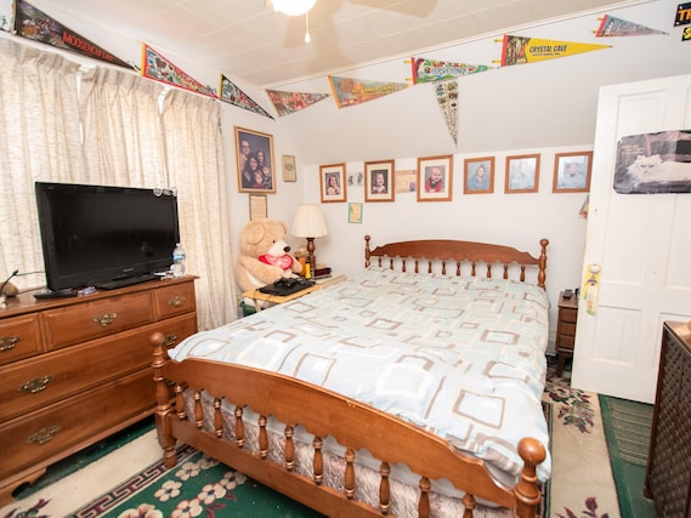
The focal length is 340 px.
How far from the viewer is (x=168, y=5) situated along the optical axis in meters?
2.22

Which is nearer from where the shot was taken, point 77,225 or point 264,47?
point 77,225

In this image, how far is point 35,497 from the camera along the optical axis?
5.83 feet

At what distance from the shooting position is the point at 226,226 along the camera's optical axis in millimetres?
3274

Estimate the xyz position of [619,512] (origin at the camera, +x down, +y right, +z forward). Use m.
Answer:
(1.21, 1.31, 1.59)

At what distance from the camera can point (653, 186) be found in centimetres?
226

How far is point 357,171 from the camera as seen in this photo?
4.17 m

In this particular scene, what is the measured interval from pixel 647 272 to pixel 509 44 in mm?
1963

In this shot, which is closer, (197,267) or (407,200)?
(197,267)

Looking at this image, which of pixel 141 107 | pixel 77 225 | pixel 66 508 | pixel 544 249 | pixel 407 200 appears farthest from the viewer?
pixel 407 200

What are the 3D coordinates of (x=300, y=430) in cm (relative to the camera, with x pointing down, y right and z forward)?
(77, -20, 152)

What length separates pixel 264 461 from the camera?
156 cm

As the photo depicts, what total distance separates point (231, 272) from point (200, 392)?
1751mm

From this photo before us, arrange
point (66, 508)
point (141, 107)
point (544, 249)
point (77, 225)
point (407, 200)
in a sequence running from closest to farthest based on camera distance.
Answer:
point (66, 508) → point (77, 225) → point (141, 107) → point (544, 249) → point (407, 200)

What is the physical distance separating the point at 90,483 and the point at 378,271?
2.81 m

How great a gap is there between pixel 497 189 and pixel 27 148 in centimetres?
372

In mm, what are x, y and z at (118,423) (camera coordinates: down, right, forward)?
(1044, -1433, 2161)

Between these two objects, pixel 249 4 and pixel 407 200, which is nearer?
pixel 249 4

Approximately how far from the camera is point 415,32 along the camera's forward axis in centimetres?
253

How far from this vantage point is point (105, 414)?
2.09 metres

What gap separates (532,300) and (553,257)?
0.80 meters

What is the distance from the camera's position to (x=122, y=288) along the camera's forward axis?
213cm

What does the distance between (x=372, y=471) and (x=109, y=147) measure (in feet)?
8.80
